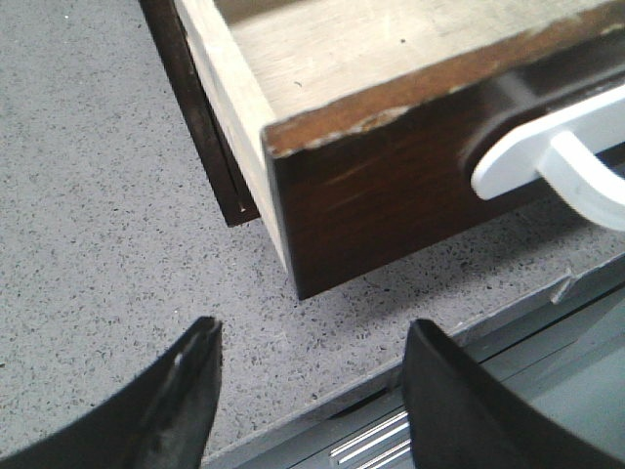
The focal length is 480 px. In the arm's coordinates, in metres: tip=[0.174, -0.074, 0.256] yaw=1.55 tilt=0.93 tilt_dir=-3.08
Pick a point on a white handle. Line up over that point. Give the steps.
White handle: pixel (547, 157)
Spot straight below the gripper: (334, 442)
Offset right in the picture ≈ 0.066 m
Offset up in the picture ≈ 0.052 m
Picture right, in the arm's axes = (cos(yaw), sin(yaw)) = (cos(1.55), sin(1.55)) = (0.021, 1.000)
Picture up, in the arm's axes = (-sin(yaw), cos(yaw)) = (-1.000, 0.021)
Move = offset right × picture right + offset up × picture up = 0.066 × (0.021, 1.000) + 0.052 × (-1.000, 0.021) = (-0.051, 0.067) m
Target = tip + move = (0.174, -0.074) + (-0.051, 0.067) = (0.123, -0.007) m
Length of the move = √((-0.051)² + 0.067²) = 0.084 m
Lined up already (within 0.02 m)? 0.084 ≥ 0.02, so no
